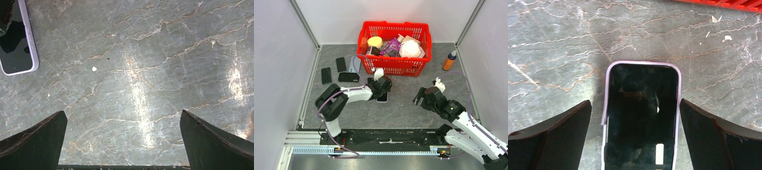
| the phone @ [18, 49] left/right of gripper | left |
